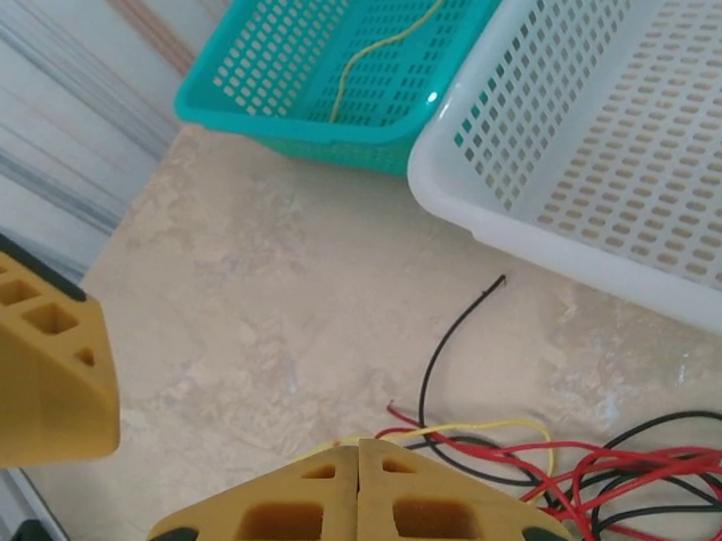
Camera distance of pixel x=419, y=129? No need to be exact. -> 0.31 m.
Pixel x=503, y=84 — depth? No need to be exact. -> 0.33 m.
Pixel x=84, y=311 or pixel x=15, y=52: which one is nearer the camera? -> Pixel x=84, y=311.
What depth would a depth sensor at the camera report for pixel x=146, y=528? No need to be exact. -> 0.41 m.
